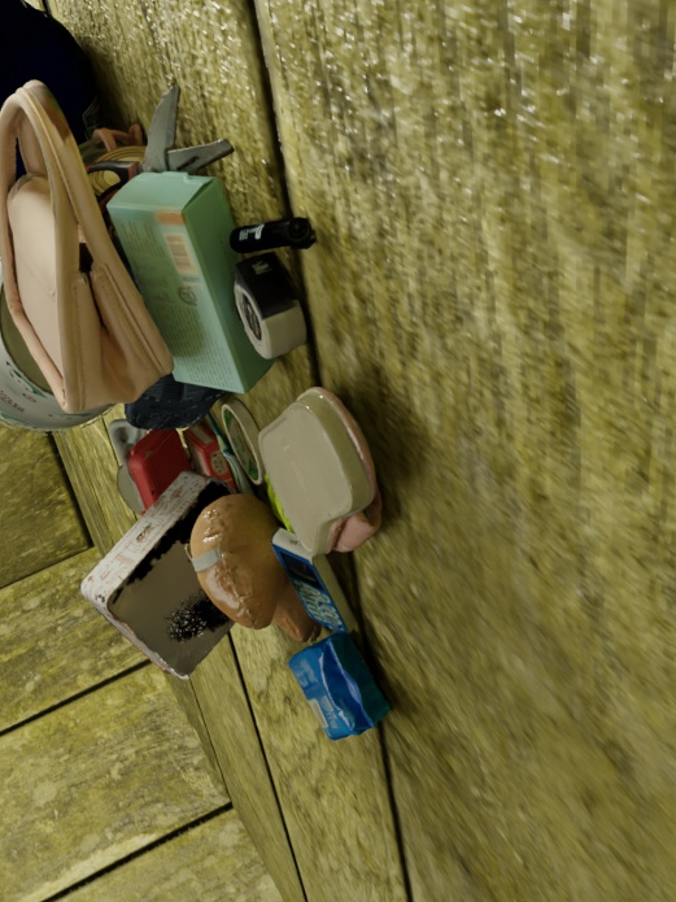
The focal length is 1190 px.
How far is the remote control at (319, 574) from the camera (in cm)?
104.3
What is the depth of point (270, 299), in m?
0.850
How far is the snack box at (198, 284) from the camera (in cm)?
91.6
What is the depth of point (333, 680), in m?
1.101
